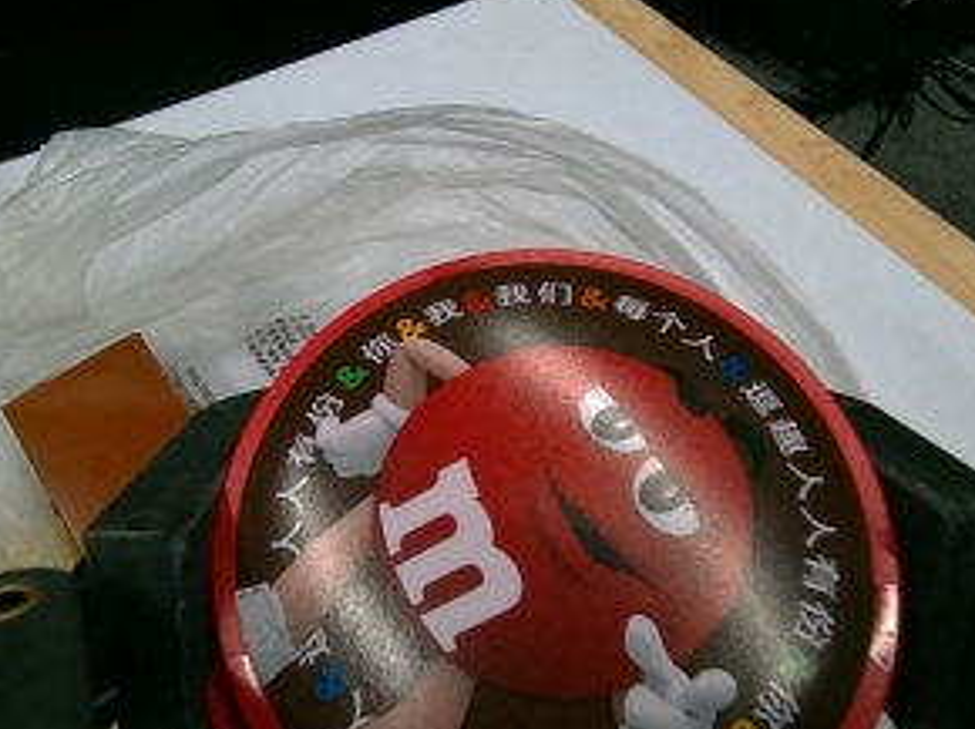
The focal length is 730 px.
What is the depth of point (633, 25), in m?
0.485
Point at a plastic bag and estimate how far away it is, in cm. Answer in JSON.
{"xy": [203, 243], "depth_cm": 23.9}
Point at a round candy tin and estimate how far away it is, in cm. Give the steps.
Location: (559, 569)
Edges: (223, 512), (886, 517)
Apparent size = √((886 − 223)² + (517 − 512)²) = 663 px
True size ≈ 6.6 cm
Depth = focal length × true size / apparent size = 730 × 6.6 / 663 = 7.3 cm
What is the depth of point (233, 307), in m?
0.275
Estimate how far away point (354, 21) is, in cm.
124.1
